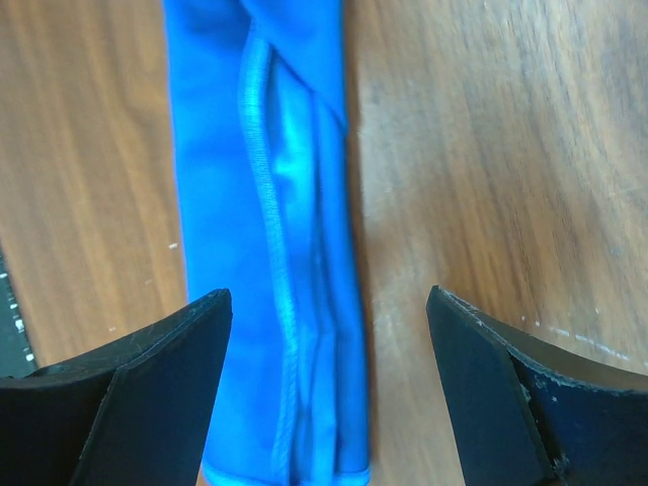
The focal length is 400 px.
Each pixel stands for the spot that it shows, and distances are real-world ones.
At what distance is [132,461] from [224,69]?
0.139 m

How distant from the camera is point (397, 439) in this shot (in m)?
0.182

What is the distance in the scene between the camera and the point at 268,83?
0.501 feet

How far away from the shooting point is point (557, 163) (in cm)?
13.8

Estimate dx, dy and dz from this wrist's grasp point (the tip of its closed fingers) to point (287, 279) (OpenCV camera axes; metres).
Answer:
(-0.017, -0.005, 0.016)

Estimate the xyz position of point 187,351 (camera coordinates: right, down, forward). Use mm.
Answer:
(-38, 27, 104)

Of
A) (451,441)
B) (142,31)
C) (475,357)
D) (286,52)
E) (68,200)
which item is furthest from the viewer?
(68,200)

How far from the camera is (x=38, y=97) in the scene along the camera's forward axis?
0.759ft

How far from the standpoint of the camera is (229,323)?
0.145 metres

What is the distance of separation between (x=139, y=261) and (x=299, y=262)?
11.5 cm

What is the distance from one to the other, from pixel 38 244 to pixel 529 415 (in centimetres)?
29.4

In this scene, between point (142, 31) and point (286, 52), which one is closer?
point (286, 52)

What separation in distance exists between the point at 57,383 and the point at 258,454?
13.3 cm

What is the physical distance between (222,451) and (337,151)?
14.2cm

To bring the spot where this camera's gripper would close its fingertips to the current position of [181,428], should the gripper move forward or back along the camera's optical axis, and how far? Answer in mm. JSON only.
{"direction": "back", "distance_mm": 49}

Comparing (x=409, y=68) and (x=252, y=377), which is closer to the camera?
(x=409, y=68)

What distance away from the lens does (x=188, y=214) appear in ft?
0.577

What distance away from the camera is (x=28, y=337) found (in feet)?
0.920

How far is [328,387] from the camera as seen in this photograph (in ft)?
0.532

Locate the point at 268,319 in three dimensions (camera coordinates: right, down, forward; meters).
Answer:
(-0.027, 0.030, 0.173)

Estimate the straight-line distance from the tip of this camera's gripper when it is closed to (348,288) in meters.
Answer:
0.014

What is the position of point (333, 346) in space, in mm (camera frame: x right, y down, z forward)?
(1, 40, 163)

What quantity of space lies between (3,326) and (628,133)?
382 mm

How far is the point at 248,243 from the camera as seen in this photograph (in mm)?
167

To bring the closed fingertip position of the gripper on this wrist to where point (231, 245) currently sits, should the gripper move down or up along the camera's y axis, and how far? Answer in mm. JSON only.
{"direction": "up", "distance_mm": 20}

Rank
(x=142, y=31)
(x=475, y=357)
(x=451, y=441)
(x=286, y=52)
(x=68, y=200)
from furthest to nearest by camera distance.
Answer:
1. (x=68, y=200)
2. (x=142, y=31)
3. (x=451, y=441)
4. (x=286, y=52)
5. (x=475, y=357)

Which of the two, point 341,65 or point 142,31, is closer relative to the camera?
point 341,65
